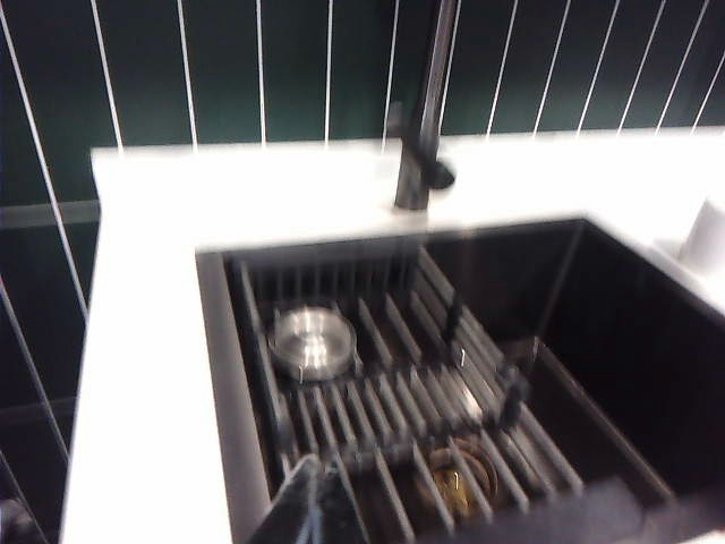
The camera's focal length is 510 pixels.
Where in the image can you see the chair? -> Can't see any chair.
